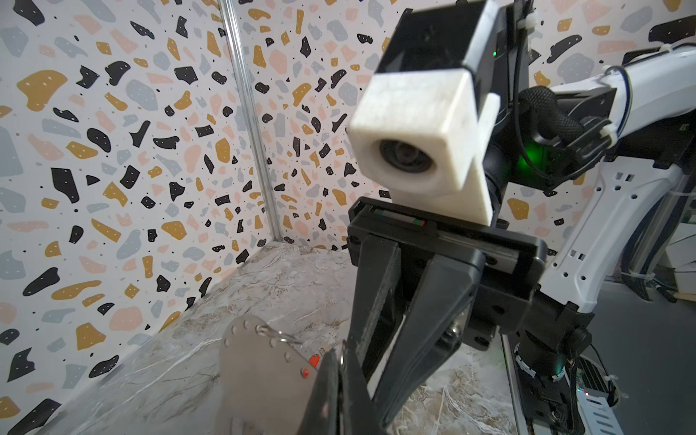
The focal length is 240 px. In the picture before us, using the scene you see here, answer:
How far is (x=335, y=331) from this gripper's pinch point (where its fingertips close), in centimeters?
46.3

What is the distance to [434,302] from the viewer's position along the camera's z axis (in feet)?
0.344

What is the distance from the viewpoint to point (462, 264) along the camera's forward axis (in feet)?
0.356

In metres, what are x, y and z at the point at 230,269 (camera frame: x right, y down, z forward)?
(-0.364, 0.120, 0.788)

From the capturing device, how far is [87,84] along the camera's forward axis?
45.0 cm

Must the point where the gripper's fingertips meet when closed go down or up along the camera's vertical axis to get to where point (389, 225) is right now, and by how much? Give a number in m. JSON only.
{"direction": "up", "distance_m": 0.053}

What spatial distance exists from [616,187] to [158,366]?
0.817 meters

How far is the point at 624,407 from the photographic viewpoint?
0.369m

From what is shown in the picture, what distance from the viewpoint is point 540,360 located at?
390 millimetres

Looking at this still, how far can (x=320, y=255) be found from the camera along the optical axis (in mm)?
803

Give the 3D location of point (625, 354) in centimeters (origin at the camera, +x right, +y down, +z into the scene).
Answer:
(51.3, 21.0, 43.8)

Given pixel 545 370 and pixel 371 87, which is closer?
pixel 371 87

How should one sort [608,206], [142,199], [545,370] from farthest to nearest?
[142,199] > [545,370] > [608,206]

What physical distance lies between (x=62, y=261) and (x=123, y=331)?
0.604 feet

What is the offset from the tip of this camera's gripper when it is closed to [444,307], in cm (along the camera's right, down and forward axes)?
(4.4, -2.0, 0.9)

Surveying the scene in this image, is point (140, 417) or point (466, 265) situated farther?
point (140, 417)

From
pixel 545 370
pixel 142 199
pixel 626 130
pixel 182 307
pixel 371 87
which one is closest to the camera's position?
pixel 371 87

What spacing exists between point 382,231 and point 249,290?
0.638 metres

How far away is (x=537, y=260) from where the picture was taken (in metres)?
0.106

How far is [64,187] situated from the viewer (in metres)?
0.433

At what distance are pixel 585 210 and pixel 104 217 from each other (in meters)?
0.834

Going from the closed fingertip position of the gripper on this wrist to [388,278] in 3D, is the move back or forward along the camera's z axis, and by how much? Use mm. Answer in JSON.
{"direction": "forward", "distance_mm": 26}

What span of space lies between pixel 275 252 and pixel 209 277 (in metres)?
0.212

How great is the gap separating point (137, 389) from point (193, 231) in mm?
345

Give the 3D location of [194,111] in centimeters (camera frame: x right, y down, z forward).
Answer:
(-39.0, -29.0, 63.8)

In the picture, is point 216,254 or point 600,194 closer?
point 600,194

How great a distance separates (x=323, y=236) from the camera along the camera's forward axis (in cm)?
90.1
